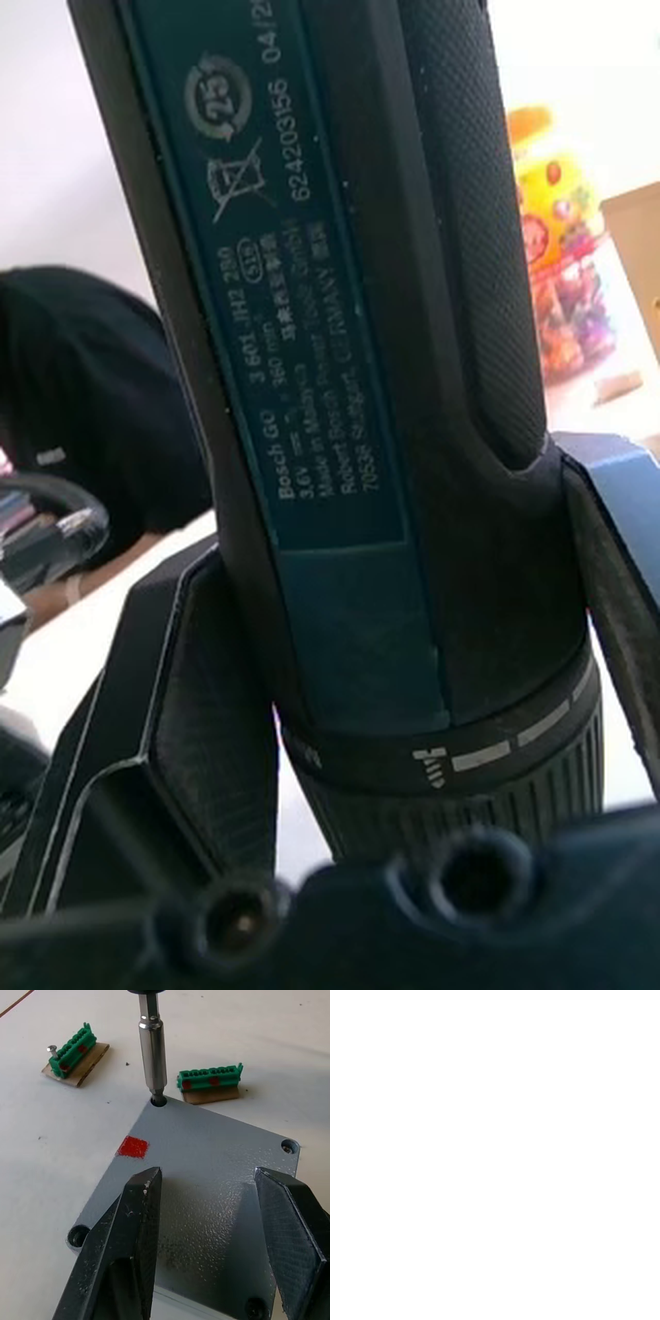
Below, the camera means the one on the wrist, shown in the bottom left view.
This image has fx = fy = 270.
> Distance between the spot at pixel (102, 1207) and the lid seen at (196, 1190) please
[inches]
approximately 1.3 in
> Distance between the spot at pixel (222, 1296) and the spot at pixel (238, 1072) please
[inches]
approximately 6.2 in
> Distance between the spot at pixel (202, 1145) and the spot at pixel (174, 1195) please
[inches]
approximately 0.9 in
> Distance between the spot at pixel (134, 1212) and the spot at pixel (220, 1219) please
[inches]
approximately 1.5 in
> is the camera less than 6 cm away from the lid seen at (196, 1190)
no
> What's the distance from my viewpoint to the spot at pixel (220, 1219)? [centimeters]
approximately 9.1 cm
